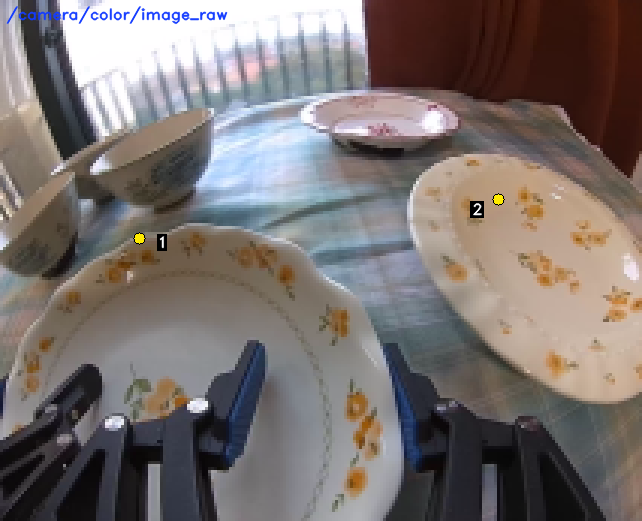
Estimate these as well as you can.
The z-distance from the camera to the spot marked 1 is 15.0 centimeters.
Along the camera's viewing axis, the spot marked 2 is 18.3 centimeters out.
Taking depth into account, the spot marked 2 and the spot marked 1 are 24.4 centimeters apart.
